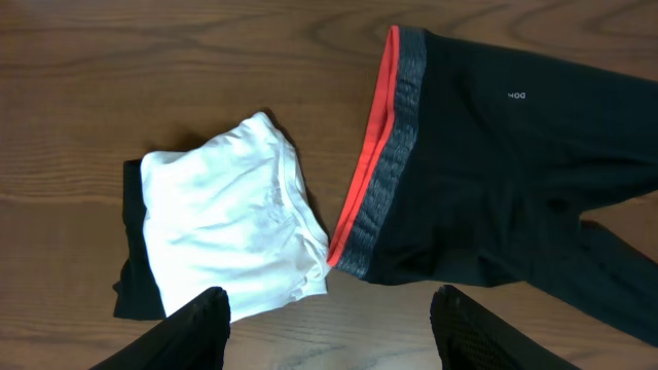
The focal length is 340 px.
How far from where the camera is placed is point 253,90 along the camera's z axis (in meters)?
0.488

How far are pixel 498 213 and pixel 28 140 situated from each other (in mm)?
691

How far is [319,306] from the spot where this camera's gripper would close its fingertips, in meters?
0.363

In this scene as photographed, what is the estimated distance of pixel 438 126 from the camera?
450 mm

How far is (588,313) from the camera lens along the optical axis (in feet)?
1.322

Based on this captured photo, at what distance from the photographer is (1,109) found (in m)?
0.518

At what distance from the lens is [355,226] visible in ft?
1.429

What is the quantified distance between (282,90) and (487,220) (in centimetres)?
33.3

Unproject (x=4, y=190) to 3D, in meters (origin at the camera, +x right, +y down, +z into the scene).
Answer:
(-0.490, 0.008, 0.495)

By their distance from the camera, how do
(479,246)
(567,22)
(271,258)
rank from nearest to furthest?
(271,258), (479,246), (567,22)

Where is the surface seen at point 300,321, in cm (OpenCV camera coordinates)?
(-4.0, 17.7, 43.5)

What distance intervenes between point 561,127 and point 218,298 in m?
0.497

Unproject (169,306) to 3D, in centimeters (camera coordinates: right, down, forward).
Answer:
(-17.9, 13.4, 36.5)

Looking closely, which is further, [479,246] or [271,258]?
[479,246]

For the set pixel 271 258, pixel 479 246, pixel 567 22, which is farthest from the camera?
pixel 567 22

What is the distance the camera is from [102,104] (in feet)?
1.658

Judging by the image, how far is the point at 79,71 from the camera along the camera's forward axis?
1.699 feet

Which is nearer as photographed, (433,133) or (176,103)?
(433,133)

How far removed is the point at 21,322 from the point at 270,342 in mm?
356

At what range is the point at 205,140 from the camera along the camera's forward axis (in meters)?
0.482

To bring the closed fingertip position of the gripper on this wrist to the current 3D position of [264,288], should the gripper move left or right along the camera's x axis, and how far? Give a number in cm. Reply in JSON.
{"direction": "left", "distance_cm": 7.6}

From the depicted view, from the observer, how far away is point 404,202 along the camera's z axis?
0.440 m

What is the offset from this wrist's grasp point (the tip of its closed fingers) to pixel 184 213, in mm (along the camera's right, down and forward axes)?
(-166, -2, 283)

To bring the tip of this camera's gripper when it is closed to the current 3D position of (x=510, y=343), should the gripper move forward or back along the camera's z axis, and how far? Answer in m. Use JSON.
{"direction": "back", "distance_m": 0.034}

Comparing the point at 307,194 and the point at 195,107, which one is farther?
the point at 195,107

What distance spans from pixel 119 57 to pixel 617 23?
0.730m

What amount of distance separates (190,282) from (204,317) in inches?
12.57
